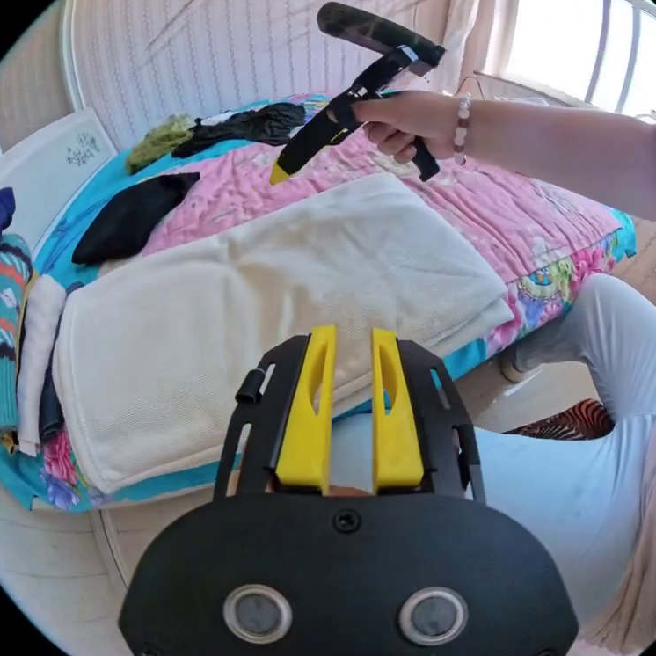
- distance from camera to the surface at (208, 172): 26.7 inches
- how much farther the surface at (497, 378) is than the surface at (451, 186): 14.9 inches
- nearer the camera, the surface at (563, 350) or the surface at (302, 280): the surface at (302, 280)
- the surface at (412, 304) camera range: 10.9 inches
- camera range to the surface at (399, 298): 11.0 inches
- Euclidean distance the surface at (302, 280) to the surface at (208, 172): 27.2 inches
